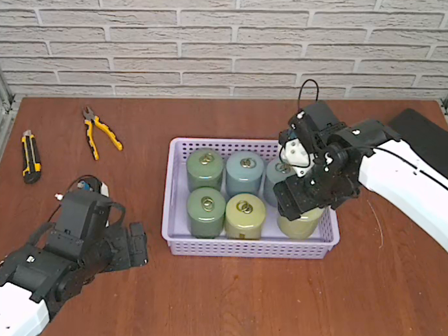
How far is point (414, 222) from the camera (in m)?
0.564
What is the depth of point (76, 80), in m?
1.227
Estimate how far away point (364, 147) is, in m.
0.600
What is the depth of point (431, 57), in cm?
116.5
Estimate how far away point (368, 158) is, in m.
0.588
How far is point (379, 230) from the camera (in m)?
0.997
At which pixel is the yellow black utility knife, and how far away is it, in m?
(32, 169), 1.068 m
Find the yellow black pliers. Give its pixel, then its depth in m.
(91, 120), 1.164 m
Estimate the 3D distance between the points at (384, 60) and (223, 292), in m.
0.699
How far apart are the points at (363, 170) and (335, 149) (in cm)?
4.5
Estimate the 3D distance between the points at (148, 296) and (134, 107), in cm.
50.8
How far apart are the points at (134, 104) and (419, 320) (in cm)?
80.8
